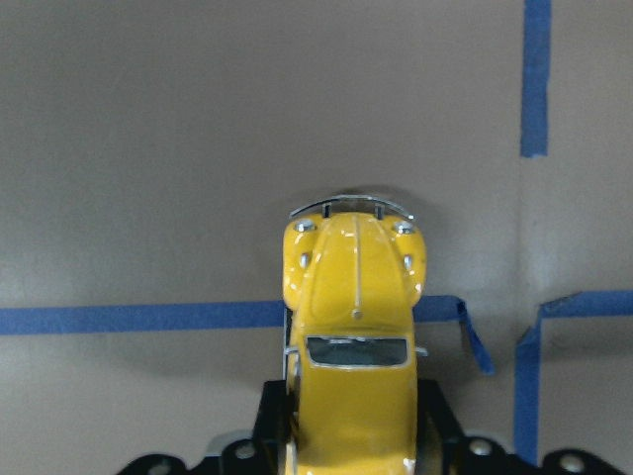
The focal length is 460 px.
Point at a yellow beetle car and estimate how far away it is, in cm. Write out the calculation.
Location: (354, 252)
Endpoints: (287, 334), (413, 334)
Size in pixels = 413 - 287 = 126 px
Real size ~ 4.0 cm
Distance from the camera = focal length * real size / size in pixels = 460 * 4.0 / 126 = 14.6 cm
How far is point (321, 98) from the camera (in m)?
0.167
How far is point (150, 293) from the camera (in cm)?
17.2
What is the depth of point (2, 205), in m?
0.166
